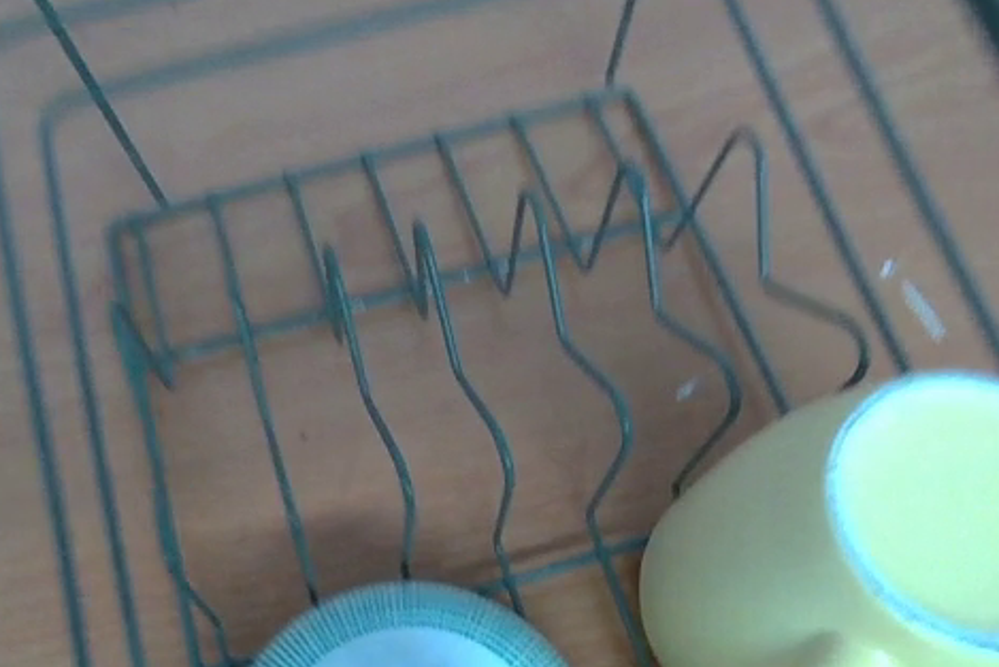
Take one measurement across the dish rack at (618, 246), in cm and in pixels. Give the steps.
Actual size ≈ 34.2 cm
Edges: (28, 413), (946, 223)
Size in the image = √((946 - 28)² + (413 - 223)²) = 937 px
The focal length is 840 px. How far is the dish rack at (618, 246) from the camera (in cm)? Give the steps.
Distance = focal length × actual size / size in the image = 840 × 34.2 / 937 = 30.7 cm
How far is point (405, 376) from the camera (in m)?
0.295
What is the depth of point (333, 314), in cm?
30.1
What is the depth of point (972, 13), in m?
0.333
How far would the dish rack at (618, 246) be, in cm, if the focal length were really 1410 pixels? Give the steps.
Distance = focal length × actual size / size in the image = 1410 × 34.2 / 937 = 51.5 cm
